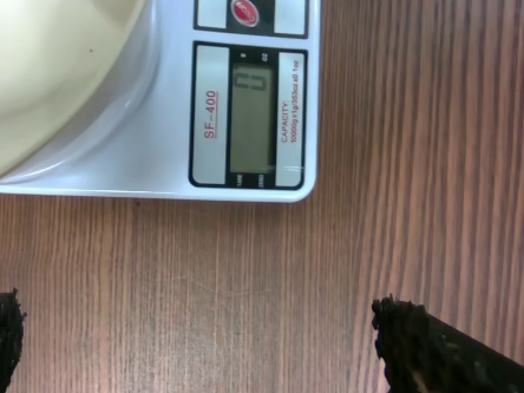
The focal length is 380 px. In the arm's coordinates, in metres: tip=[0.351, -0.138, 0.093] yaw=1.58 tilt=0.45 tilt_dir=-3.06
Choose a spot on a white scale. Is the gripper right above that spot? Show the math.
White scale: at (203, 131)
Where the gripper would land: (214, 245)
Error right in the image ≈ -0.005 m
Error up in the image ≈ 0.056 m
Image right, in the arm's axes = (cos(yaw), sin(yaw)) = (cos(1.58), sin(1.58)) = (-0.009, 1.000)
Image up, in the arm's axes = (-sin(yaw), cos(yaw)) = (-1.000, -0.009)
Move = error right × image right + error up × image up = -0.005 × (-0.009, 1.000) + 0.056 × (-1.000, -0.009) = (-0.056, -0.006) m
Goal = tip + move = (0.351, -0.138) + (-0.056, -0.006) = (0.295, -0.144) m
Distance to move = √((-0.056)² + (-0.006)²) = 0.056 m
Lined up (within 0.02 m)? 0.056 ≥ 0.02, so no
